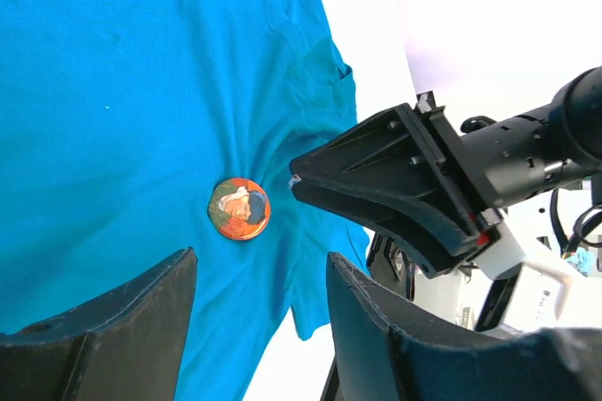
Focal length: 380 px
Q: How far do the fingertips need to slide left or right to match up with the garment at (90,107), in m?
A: 0.088m left.
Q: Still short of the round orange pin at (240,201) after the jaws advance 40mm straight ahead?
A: Yes.
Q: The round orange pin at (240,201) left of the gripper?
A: Yes.
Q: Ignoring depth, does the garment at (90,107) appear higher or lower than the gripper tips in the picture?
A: Higher.
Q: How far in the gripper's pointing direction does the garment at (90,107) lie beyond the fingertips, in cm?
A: About 8.1cm.
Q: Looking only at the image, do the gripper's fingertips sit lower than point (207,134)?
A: Yes.
